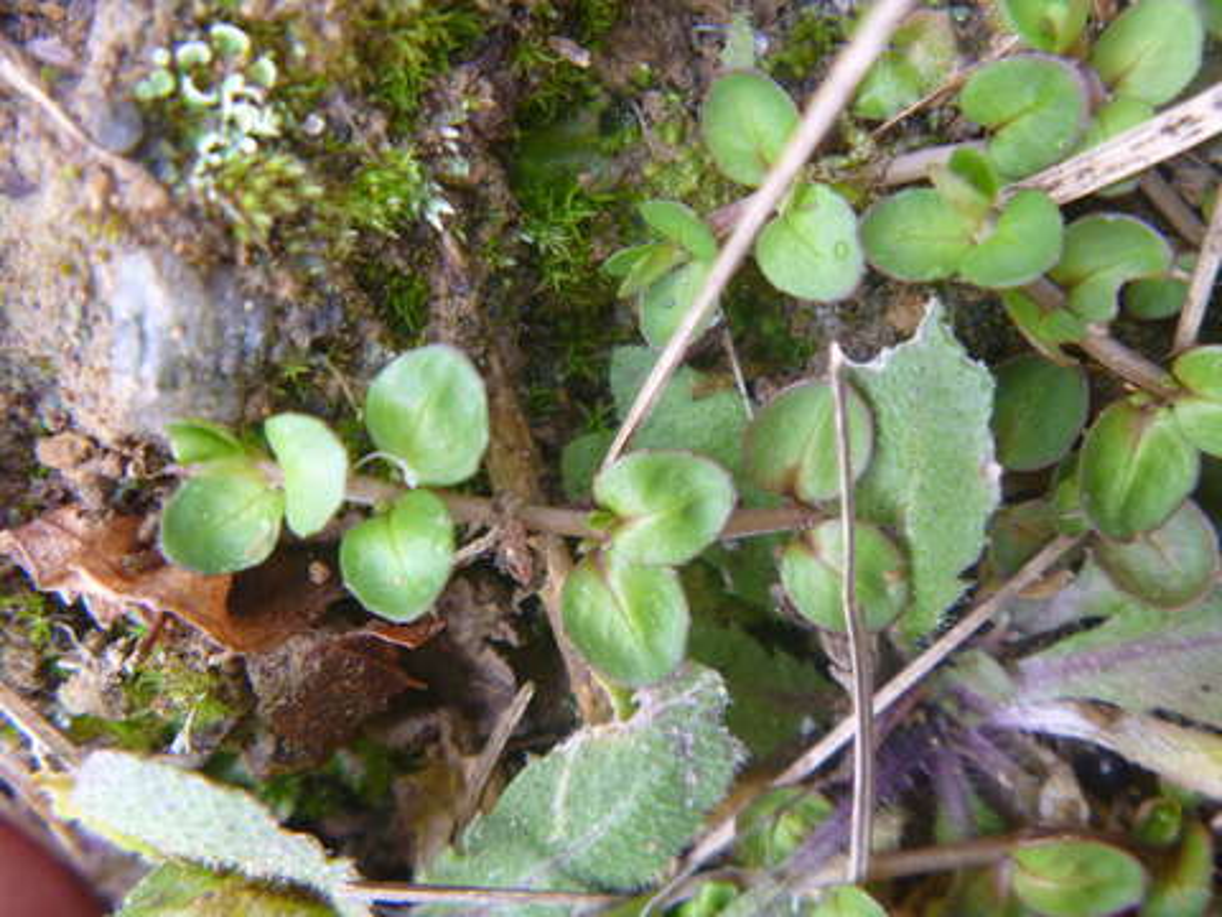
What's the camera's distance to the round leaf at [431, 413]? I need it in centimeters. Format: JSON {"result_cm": 8.3}
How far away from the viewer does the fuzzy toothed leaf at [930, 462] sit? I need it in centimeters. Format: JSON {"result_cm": 9.3}
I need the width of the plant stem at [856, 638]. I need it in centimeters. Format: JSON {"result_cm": 0.1}
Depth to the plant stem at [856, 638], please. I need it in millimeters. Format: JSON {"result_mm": 91}
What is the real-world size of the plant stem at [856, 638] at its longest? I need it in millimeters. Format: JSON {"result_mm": 30}
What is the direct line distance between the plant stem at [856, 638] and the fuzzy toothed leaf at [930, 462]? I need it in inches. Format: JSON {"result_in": 0.4}
